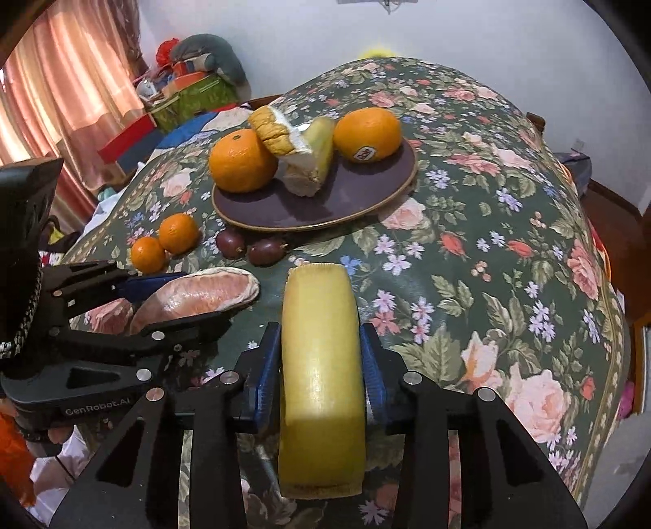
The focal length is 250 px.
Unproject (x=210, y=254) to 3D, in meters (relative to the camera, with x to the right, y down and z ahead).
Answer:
(-0.087, -0.012, 0.193)

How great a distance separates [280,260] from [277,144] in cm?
7.7

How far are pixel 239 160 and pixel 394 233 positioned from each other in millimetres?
137

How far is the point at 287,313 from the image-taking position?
4.32 inches

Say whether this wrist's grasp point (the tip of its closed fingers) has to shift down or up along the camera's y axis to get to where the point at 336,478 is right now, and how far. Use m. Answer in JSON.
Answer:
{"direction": "down", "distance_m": 0.040}

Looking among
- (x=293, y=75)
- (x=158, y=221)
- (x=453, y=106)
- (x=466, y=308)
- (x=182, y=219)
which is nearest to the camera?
(x=466, y=308)

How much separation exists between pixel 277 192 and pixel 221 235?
0.227 ft

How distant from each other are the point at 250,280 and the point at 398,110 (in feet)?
1.122

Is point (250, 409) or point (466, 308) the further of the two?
point (466, 308)

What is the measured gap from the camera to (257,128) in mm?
142

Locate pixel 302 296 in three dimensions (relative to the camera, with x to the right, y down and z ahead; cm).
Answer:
(-0.7, 1.1, 11.1)

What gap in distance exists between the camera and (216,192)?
220 millimetres

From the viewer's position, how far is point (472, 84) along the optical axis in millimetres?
346

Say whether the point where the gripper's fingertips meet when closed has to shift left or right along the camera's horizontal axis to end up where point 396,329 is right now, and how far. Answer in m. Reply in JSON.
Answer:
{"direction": "right", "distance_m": 0.041}

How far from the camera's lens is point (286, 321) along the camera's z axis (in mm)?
108

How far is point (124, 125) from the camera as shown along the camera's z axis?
43.03 inches

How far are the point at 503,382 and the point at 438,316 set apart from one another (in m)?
0.061

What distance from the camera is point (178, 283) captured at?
0.147m

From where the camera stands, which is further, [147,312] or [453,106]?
[453,106]

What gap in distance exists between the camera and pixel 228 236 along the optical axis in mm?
181

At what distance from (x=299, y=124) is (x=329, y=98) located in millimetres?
88

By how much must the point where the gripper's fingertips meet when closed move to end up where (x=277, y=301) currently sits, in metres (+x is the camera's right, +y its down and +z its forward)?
(-0.026, -0.018, 0.021)

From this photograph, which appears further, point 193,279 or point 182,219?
point 182,219

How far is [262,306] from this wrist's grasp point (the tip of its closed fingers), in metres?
0.043

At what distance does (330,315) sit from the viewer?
0.346 feet

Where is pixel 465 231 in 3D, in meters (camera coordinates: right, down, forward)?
(0.108, -0.028, 0.161)

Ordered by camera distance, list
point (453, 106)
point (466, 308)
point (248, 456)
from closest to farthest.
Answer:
point (248, 456)
point (466, 308)
point (453, 106)
